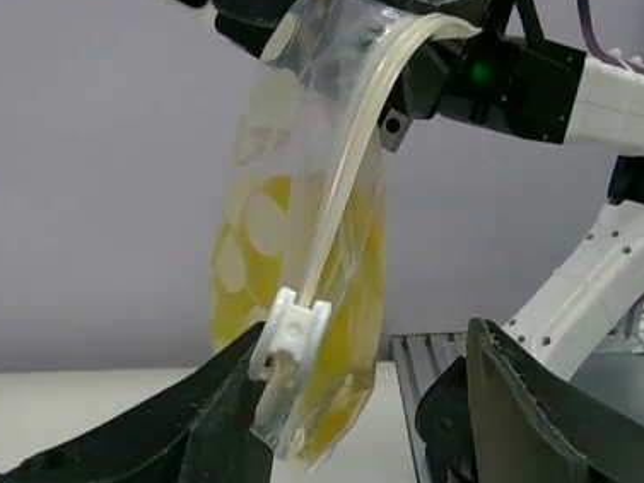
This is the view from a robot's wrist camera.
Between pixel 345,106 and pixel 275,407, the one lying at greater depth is pixel 345,106.
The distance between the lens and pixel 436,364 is 30.7 inches.
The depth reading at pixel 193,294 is 31.6 inches.
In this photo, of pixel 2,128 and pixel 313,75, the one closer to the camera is pixel 313,75.
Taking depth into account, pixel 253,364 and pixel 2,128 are 27.4 inches apart.
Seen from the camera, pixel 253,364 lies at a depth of 4.8 inches.
